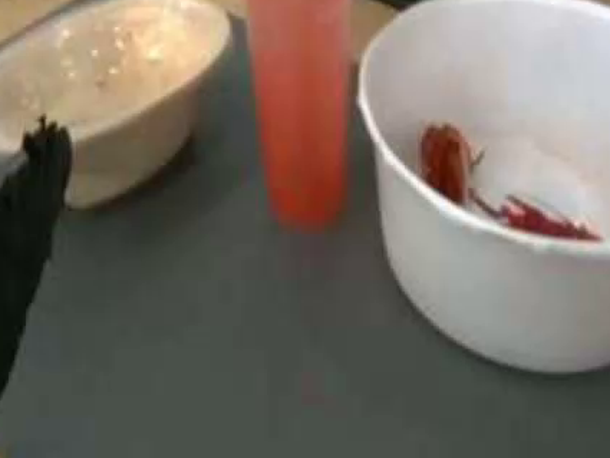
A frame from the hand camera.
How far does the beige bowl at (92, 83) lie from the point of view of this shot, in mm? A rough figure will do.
573mm
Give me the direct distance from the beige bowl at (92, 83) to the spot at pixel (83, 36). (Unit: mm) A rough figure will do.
30mm
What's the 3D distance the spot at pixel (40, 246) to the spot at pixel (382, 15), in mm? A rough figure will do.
645mm
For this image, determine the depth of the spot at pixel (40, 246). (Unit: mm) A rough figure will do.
111mm
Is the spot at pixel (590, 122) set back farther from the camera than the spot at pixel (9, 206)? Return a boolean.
true
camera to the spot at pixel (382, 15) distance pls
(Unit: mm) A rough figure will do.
721mm
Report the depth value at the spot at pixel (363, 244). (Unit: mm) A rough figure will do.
494mm
